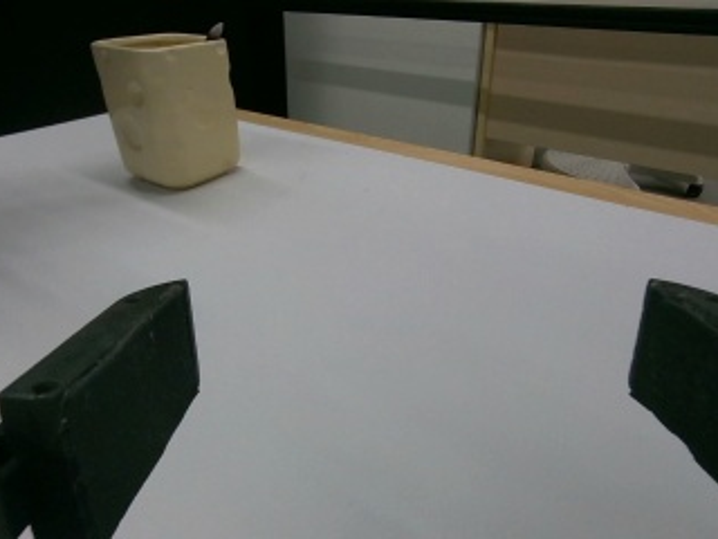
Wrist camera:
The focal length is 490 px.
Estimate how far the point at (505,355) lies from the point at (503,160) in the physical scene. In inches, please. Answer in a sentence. From the point at (503,160) to the point at (505,355) it is 64.3 in.
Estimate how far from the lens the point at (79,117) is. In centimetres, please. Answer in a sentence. The point at (79,117) is at a depth of 95.2 cm.
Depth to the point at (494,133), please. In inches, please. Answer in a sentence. The camera is separated from the point at (494,133) by 59.9 in.
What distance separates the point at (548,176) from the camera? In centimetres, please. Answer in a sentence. From the lens, the point at (548,176) is about 46.5 cm away.
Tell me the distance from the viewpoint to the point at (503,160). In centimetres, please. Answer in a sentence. Along the camera's viewing axis, the point at (503,160) is 174.0 cm out.
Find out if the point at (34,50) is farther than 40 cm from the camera Yes.
